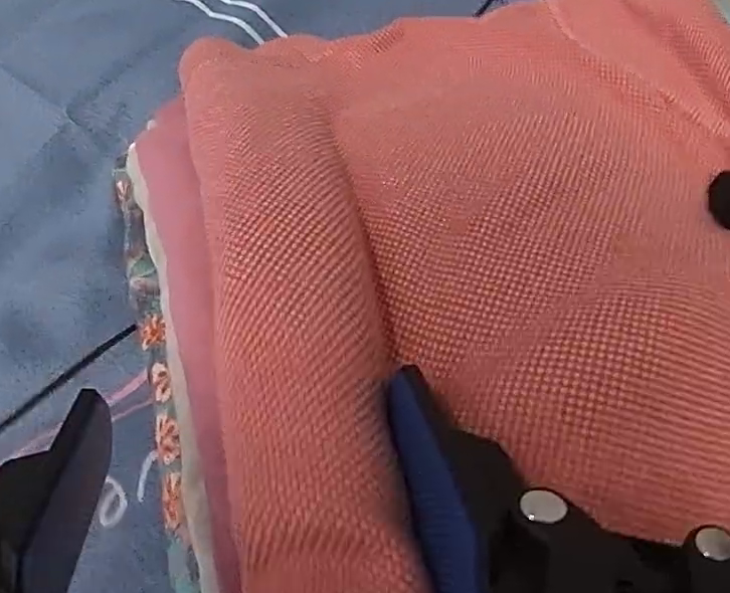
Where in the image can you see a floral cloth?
(173, 475)

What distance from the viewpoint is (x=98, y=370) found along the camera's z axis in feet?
0.679

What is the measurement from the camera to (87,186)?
26.9 centimetres

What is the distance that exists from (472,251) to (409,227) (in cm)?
1.5

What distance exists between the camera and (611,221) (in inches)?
5.16

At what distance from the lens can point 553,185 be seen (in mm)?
137

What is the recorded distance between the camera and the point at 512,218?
0.133 metres

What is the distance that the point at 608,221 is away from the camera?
0.430 feet

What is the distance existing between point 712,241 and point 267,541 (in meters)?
0.113

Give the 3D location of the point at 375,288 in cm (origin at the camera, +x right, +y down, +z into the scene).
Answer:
(0.2, -0.1, 12.4)

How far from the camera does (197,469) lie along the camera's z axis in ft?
0.347

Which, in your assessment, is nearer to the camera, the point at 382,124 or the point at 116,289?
the point at 382,124

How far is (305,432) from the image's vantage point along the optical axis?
0.099m

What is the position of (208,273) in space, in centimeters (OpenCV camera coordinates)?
(-3.2, -0.5, 12.7)

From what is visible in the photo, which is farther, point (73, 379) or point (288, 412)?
point (73, 379)

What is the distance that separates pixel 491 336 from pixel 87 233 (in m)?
0.206

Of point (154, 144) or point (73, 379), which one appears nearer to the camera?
point (154, 144)

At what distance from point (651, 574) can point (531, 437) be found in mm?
38
